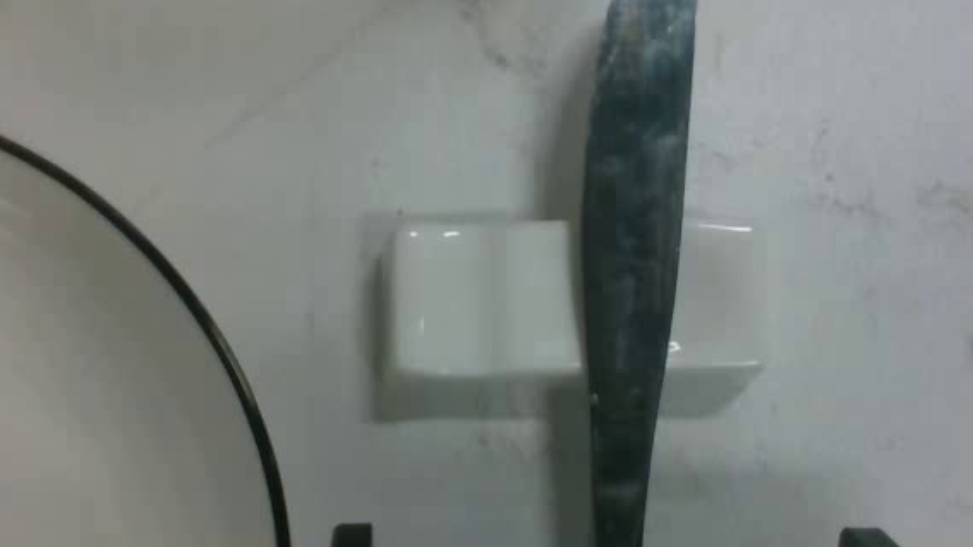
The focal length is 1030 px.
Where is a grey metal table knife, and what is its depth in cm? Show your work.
Location: (635, 167)
Edge pixels: (586, 332), (668, 338)
Apparent span = sqrt((668 - 586)**2 + (338 - 332)**2) = 82 px
Physical span ~ 1.5 cm
Distance from the camera = focal length * physical span / apparent span = 1030 * 1.5 / 82 = 18.8 cm
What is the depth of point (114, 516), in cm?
19.4
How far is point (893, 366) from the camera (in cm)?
20.5
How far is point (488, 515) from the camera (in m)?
0.198
